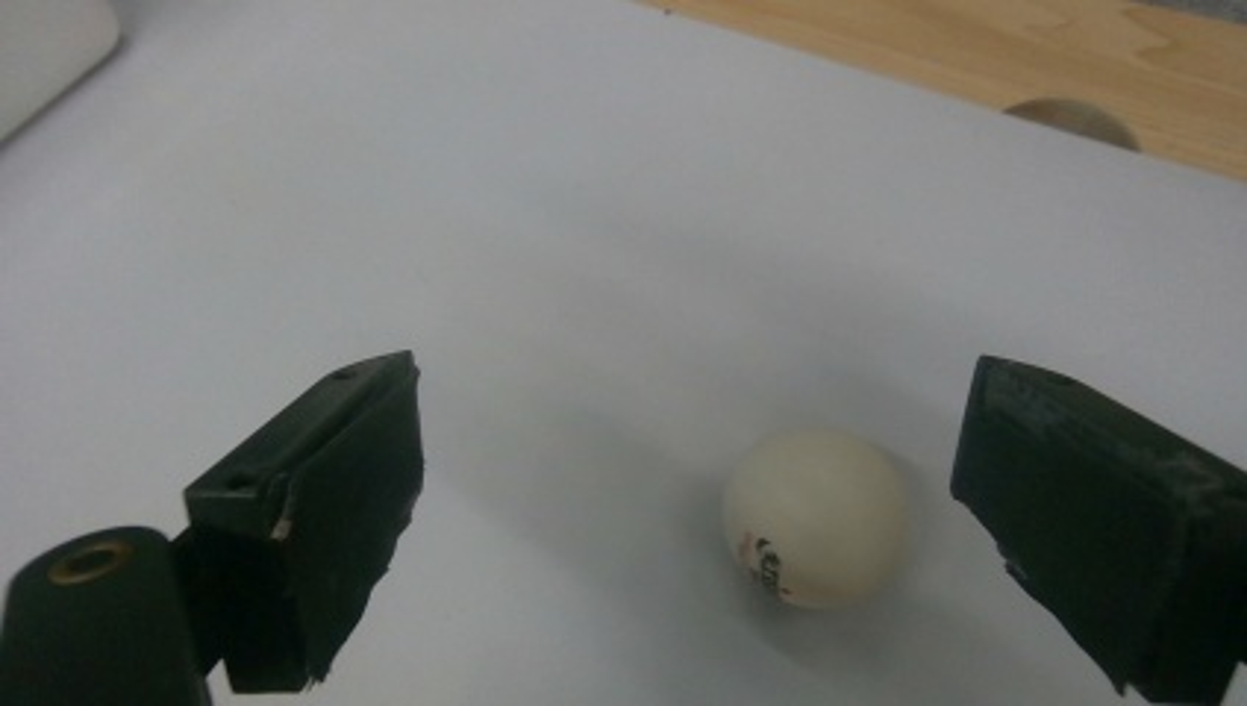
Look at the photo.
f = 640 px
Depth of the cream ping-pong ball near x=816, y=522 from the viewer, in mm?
128 mm
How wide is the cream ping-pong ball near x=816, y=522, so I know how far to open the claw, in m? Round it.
0.04 m
